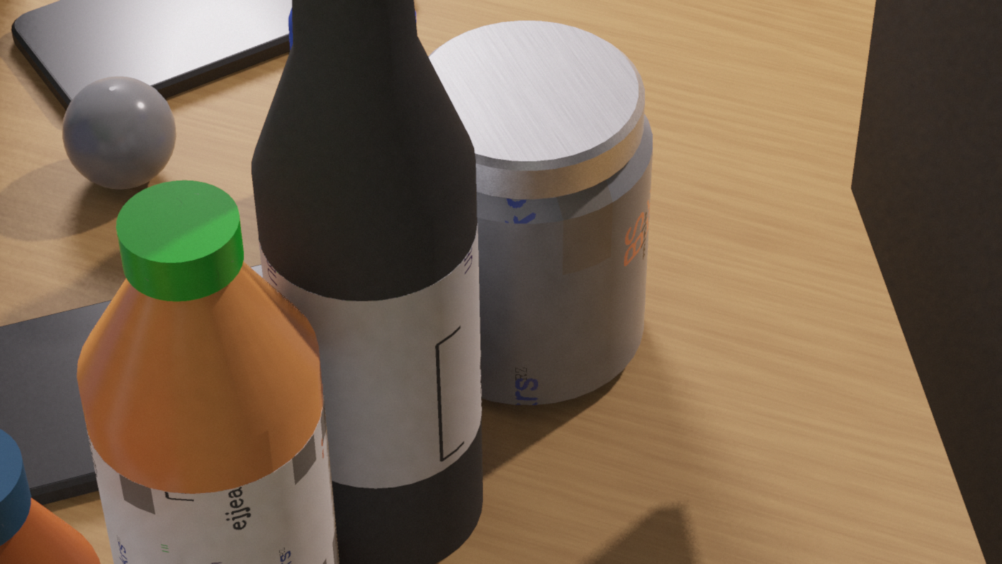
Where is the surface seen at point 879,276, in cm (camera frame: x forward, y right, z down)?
(76.2, 12.9, -0.2)

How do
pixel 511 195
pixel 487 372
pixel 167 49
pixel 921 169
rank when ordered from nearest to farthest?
pixel 921 169
pixel 511 195
pixel 487 372
pixel 167 49

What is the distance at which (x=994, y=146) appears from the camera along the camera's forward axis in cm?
53.0

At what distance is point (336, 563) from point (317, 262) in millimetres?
98

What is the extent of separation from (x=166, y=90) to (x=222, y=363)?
298 millimetres

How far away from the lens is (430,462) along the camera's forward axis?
64.1cm

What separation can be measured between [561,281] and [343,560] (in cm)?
10.6

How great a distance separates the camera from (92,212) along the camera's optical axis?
0.788 metres

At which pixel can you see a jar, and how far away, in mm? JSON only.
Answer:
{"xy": [554, 204], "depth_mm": 658}

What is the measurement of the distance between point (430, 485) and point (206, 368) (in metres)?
0.116

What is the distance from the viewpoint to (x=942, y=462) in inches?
27.58

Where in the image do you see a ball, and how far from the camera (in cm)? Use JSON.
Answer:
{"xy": [119, 132], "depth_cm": 76.9}

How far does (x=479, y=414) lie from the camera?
2.152 ft

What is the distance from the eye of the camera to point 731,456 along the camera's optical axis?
703 mm

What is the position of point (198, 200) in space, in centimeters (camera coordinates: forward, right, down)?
(54.9, -7.4, -2.0)

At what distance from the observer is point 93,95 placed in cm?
77.5

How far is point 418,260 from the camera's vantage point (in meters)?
0.585

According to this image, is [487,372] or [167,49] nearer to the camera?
[487,372]

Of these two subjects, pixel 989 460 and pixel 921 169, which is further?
pixel 921 169
